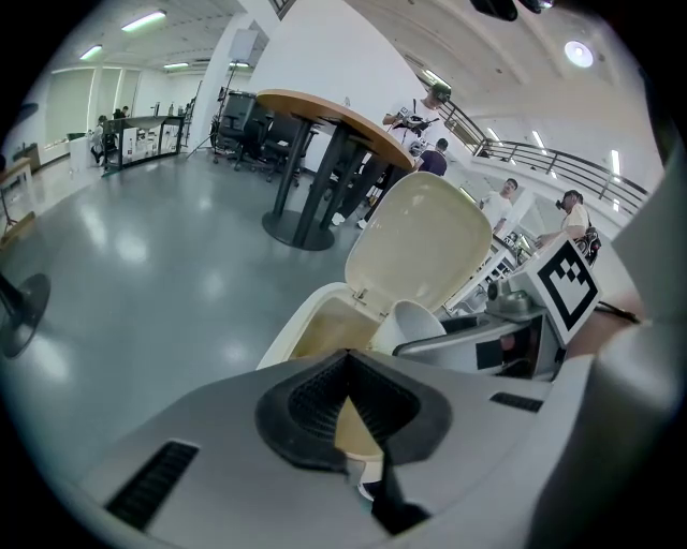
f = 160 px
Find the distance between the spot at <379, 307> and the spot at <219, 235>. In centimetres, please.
95.7 cm
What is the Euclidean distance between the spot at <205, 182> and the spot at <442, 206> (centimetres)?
183.1 cm
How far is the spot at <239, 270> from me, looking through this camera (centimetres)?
69.3 cm
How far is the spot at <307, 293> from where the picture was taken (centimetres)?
78.8 cm
